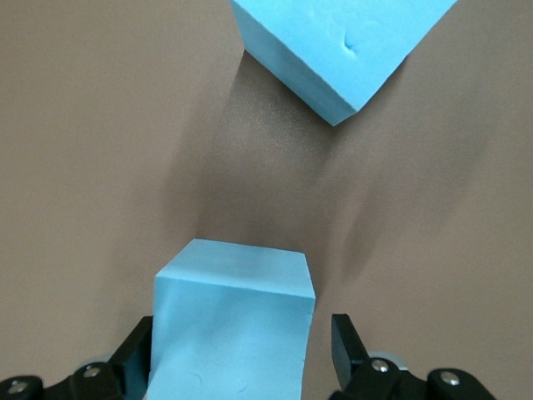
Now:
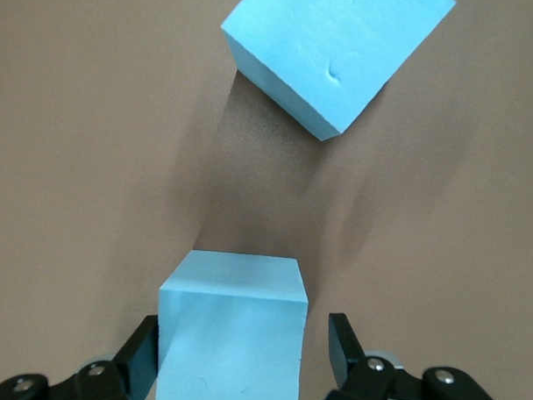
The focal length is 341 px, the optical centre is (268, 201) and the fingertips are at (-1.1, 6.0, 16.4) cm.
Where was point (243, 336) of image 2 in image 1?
[243, 331]
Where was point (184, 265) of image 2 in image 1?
[184, 253]
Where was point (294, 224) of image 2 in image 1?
[303, 215]
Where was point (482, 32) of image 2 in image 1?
[511, 7]
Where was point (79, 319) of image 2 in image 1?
[76, 319]
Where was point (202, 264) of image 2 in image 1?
[204, 253]
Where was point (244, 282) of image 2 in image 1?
[247, 273]
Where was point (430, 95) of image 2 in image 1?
[452, 77]
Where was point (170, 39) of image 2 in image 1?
[174, 17]
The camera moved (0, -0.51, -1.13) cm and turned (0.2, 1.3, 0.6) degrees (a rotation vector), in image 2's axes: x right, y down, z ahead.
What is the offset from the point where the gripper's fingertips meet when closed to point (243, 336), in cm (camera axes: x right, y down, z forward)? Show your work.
In image 1: (243, 331)
Lens distortion: small
Corrected for the turn = (243, 331) rotated by (-0.2, -1.3, -0.6) degrees = (237, 333)
Shift in x = 237 - 243 = -6 px, too small to triangulate
Estimated depth ≈ 13.4 cm
Right of the camera = (x - centre x) · depth / focal length = (243 - 268) · 13.4 / 341 = -1.0 cm
Down from the camera = (y - centre y) · depth / focal length = (336 - 201) · 13.4 / 341 = 5.3 cm
From the fingertips = (right, down, depth) - fingertips = (-1.0, 5.3, 13.4) - (-1.1, 6.0, 16.4) = (0.1, -0.7, -3.0) cm
If I closed now, would that point be between the fingertips? maybe
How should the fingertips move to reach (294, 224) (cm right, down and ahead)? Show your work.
In image 1: (303, 215)
Lens distortion: small
Corrected for the turn = (303, 215) rotated by (-0.2, -1.3, -0.6) degrees = (295, 216)
Shift in y = 216 - 224 = -8 px, too small to triangulate
Estimated depth ≈ 19.0 cm
Right of the camera = (x - centre x) · depth / focal length = (294 - 268) · 19.0 / 341 = 1.4 cm
Down from the camera = (y - centre y) · depth / focal length = (224 - 201) · 19.0 / 341 = 1.3 cm
From the fingertips = (right, down, depth) - fingertips = (1.4, 1.3, 19.0) - (-1.1, 6.0, 16.4) = (2.5, -4.7, 2.6) cm
If I closed now, would that point be between the fingertips? no
